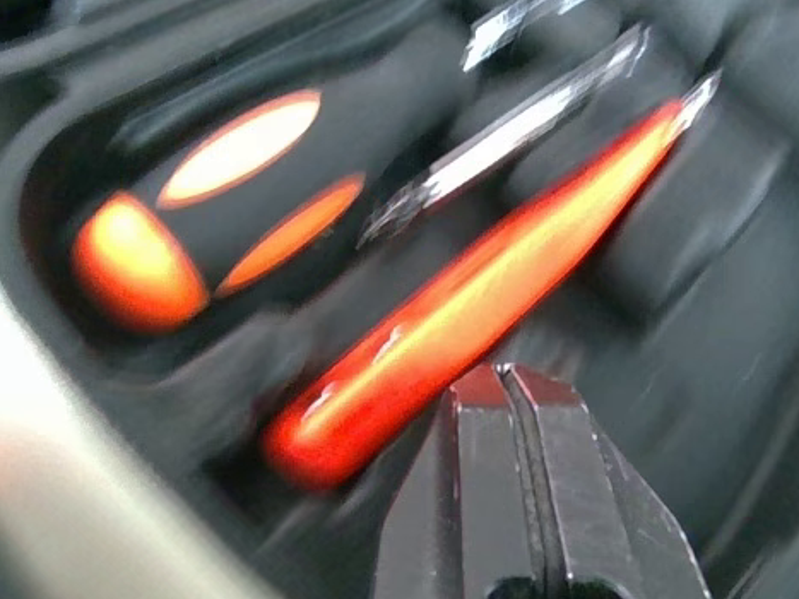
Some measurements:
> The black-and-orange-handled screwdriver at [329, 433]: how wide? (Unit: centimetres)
1.5 cm
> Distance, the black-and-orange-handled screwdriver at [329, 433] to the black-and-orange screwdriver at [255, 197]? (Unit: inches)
1.6 in
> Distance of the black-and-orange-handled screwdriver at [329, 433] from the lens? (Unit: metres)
0.096 m
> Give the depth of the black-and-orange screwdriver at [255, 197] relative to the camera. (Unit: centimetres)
10.6 cm
